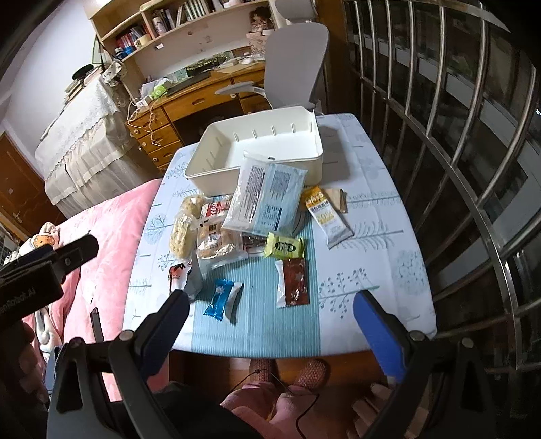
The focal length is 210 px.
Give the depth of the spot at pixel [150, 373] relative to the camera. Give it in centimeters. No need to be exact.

approx. 6 centimeters

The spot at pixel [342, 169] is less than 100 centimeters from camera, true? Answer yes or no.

yes

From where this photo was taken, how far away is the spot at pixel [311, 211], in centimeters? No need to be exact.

approx. 39 centimeters

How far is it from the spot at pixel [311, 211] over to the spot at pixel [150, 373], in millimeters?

approx. 362 millimeters

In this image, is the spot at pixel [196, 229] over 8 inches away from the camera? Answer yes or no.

yes

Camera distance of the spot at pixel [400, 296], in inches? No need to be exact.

approx. 11 inches

